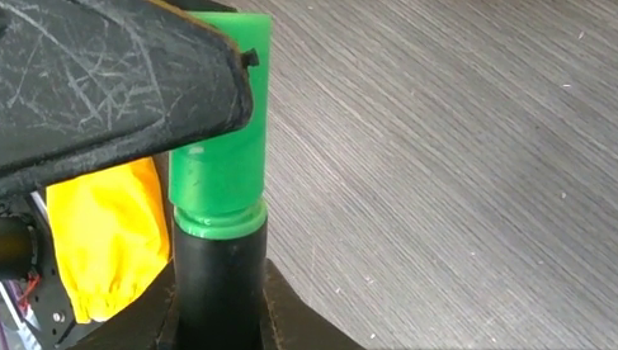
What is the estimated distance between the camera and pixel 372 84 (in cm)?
34.4

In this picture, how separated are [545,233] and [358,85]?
13.4cm

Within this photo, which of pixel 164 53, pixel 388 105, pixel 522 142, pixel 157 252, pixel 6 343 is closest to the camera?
pixel 164 53

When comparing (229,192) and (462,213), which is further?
(462,213)

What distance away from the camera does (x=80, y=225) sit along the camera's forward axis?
1.435ft

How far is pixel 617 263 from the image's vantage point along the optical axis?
279 millimetres

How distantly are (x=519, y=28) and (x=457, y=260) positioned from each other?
0.126 m

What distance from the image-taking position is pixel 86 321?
448 millimetres

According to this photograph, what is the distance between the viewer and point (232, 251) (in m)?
0.094

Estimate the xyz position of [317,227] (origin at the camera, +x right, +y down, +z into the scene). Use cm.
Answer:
(0.5, 3.4, 35.9)

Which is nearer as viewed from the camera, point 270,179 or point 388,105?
point 388,105

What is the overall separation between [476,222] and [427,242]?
29mm

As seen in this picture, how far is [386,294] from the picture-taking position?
33.5cm

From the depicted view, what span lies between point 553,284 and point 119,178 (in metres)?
0.300

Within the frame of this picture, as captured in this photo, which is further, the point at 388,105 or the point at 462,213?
the point at 388,105

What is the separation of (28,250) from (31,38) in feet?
1.572

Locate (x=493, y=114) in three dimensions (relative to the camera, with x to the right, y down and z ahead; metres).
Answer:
(0.096, -0.031, 0.309)

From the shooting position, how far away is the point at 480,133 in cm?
31.2

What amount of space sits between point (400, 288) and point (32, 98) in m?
0.283

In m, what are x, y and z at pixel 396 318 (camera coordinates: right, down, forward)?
(0.051, 0.085, 0.331)

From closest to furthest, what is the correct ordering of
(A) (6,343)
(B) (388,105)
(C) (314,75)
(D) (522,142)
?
(D) (522,142)
(B) (388,105)
(C) (314,75)
(A) (6,343)

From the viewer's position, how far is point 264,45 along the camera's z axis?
0.085 meters

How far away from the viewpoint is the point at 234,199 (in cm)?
9.0
